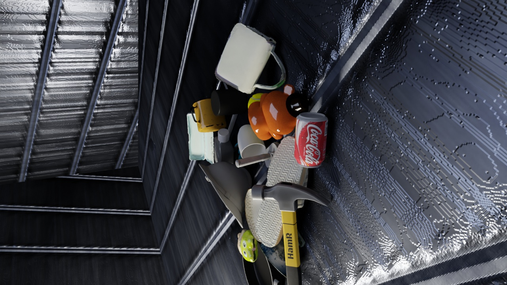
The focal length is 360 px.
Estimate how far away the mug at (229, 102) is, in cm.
111.6
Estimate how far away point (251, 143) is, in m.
0.995
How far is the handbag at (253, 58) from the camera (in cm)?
90.2
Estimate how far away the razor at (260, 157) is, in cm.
93.4
